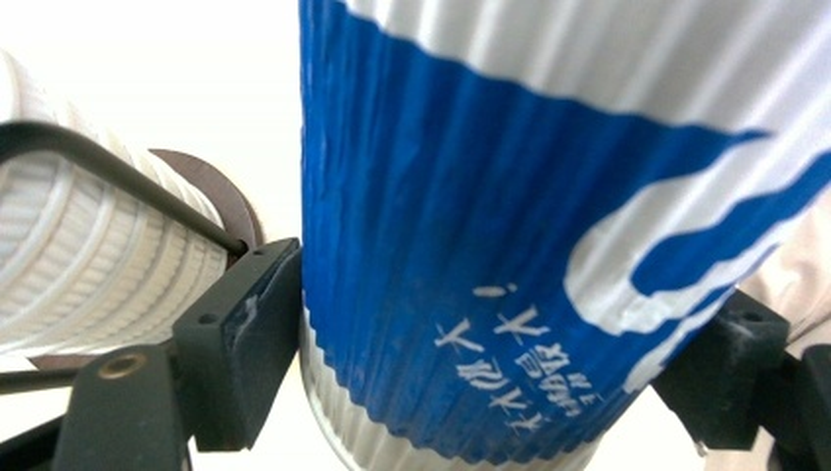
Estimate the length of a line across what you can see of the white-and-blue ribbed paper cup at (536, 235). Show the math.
True span ≈ 6.2 cm
Edge pixels: (304, 235), (782, 235)
Apparent span = 782 − 304 = 478 px
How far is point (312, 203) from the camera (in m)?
0.062
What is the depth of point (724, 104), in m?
0.038
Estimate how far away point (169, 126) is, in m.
0.216
